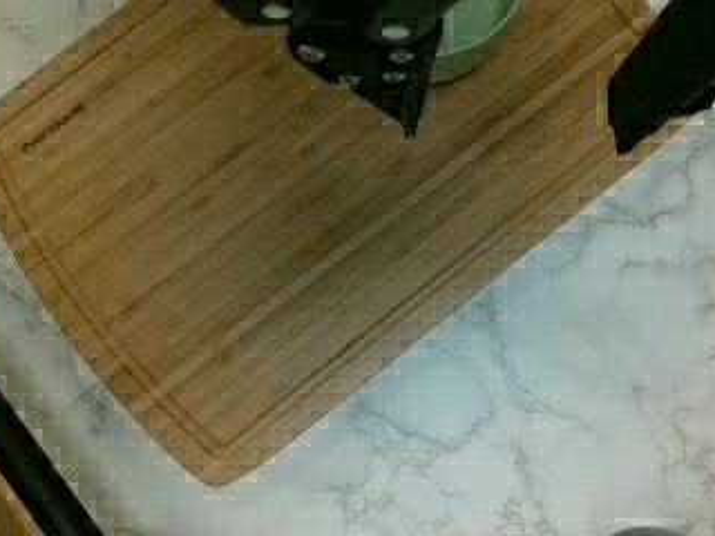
[request] How far off is the wooden cutting board @ (269, 224) from whoever took this picture (metres)? Reply in plain English.
[reply] The wooden cutting board @ (269, 224) sits about 0.443 m away.
[request] Estimate the camera's range to the spot at (101, 139). I need it in metres. Reply in plain English.
[reply] That's 0.455 m.
[request] What's the depth to the green bowl @ (474, 39) (metres)? Reply in plain English.
[reply] Around 0.419 m.
